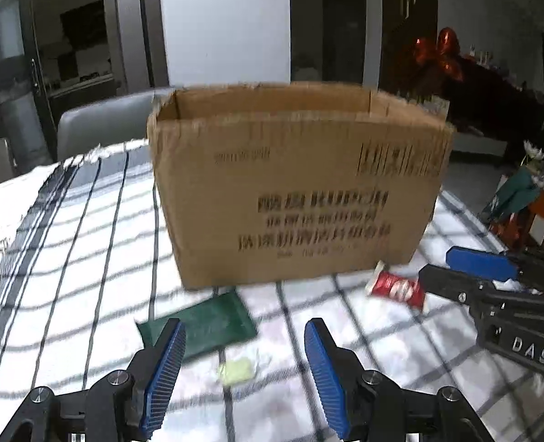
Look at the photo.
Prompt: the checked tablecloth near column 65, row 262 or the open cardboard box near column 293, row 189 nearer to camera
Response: the open cardboard box

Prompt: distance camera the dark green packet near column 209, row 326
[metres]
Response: roughly 0.203 m

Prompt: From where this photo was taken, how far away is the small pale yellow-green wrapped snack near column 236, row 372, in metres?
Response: roughly 0.175 m

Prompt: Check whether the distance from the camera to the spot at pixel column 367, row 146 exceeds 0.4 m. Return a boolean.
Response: false

